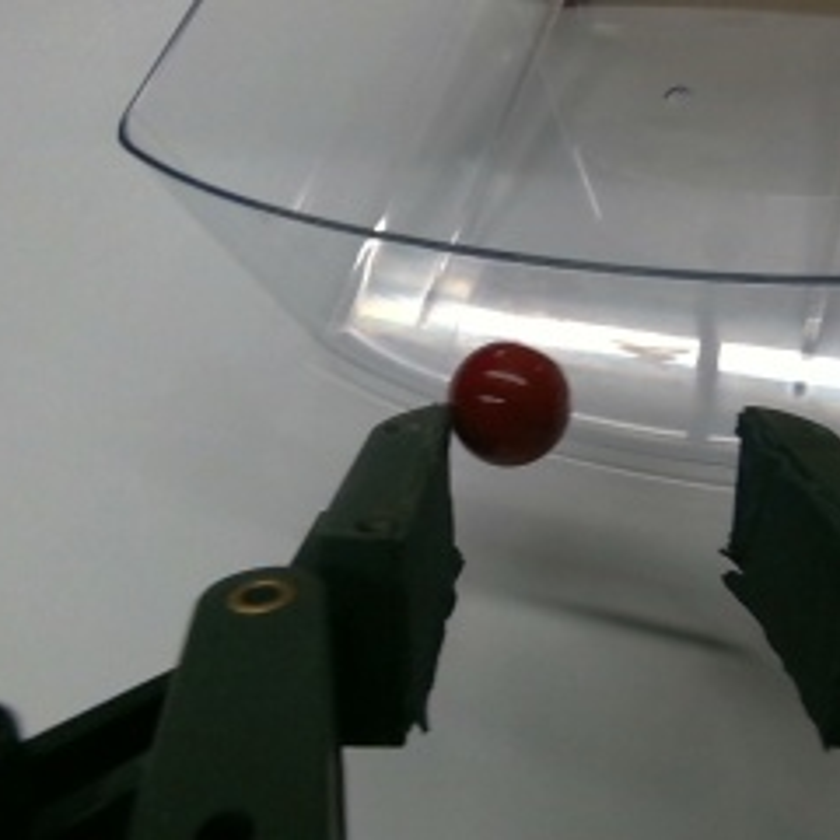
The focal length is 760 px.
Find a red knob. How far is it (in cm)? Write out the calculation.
Location: (512, 404)
Opposite edges: (509, 341), (509, 467)
Span in the image = 467 - 341 = 126 px
Real span: about 1.5 cm
Distance from the camera = focal length * real span / span in the image = 760 * 1.5 / 126 = 9.0 cm
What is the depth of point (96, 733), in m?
0.060
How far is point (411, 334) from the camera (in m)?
0.160
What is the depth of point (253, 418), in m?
0.156
